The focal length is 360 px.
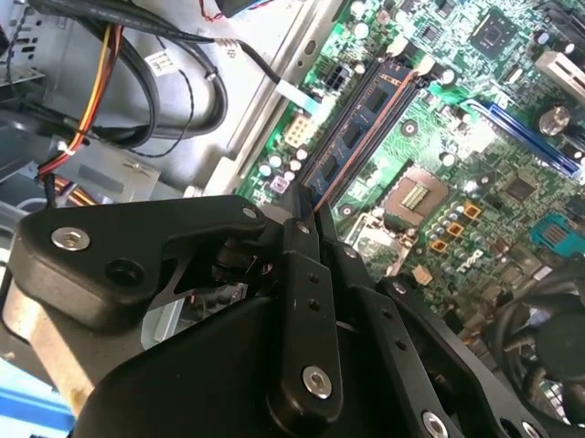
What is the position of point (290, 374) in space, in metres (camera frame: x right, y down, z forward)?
(0.000, 0.027, 0.061)

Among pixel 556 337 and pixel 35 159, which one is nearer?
pixel 35 159

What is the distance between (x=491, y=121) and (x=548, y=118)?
39 mm

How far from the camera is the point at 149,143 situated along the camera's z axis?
0.851 feet

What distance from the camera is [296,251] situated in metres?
0.10

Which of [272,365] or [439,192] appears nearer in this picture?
[272,365]

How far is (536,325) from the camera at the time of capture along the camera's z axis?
0.809 feet

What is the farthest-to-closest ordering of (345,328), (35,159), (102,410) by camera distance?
(35,159) > (345,328) > (102,410)

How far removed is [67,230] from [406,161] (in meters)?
0.23

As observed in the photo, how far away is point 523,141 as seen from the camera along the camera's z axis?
0.804 ft

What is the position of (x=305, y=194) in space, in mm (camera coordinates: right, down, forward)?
(6, -10, 152)

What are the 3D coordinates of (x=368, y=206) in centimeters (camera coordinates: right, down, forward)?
(5.9, -0.9, 27.7)

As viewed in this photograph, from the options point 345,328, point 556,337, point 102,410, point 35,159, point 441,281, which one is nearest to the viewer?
point 102,410

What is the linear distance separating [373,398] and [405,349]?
1.4cm

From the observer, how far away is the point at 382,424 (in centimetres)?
6.7

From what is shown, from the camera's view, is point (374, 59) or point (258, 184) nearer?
point (374, 59)

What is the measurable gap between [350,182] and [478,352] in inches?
7.03

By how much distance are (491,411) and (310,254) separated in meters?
0.06

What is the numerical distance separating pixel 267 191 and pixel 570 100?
8.52 inches

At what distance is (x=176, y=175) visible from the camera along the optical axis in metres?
0.27

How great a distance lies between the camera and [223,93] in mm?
239

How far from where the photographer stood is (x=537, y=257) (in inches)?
11.09

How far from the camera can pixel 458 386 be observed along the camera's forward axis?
0.09m
